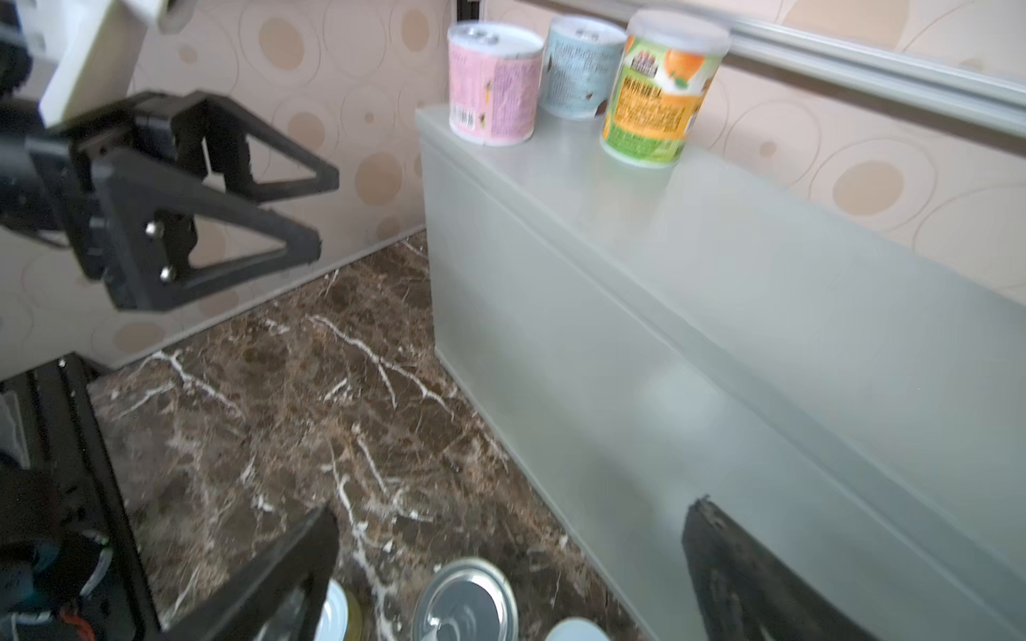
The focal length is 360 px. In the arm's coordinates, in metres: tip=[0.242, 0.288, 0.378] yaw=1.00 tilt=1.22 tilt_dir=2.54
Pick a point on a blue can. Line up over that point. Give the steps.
Blue can: pixel (466, 600)
Where the gripper would land: (475, 623)
Offset right in the picture: about -0.009 m
Offset up in the picture: about 0.014 m
Picture right, in the arm's axes = (cos(yaw), sin(yaw)) = (cos(1.00), sin(1.00)) = (0.540, 0.841)
Picture up, in the arm's axes = (-sin(yaw), cos(yaw)) = (-0.841, 0.540)
Move = offset right * picture right + offset up * picture up = -0.009 * (0.540, 0.841) + 0.014 * (-0.841, 0.540) = (-0.017, 0.000) m
Goal = tip + move = (0.242, 0.288) + (-0.017, 0.000) = (0.225, 0.288) m
Length of the move = sqrt((-0.017)^2 + 0.000^2) = 0.017 m
Lined up before the move (within 0.02 m)? 0.017 < 0.02, so yes
